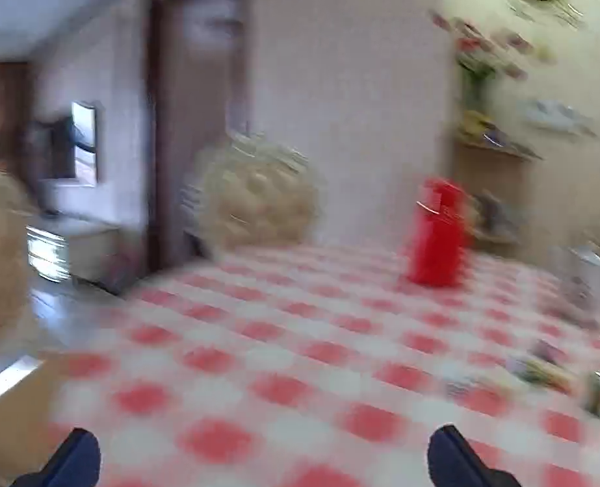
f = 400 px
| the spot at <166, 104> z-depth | 2.59 m |
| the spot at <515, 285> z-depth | 0.91 m |
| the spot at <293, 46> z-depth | 1.73 m |
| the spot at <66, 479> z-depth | 0.08 m |
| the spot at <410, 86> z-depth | 1.46 m |
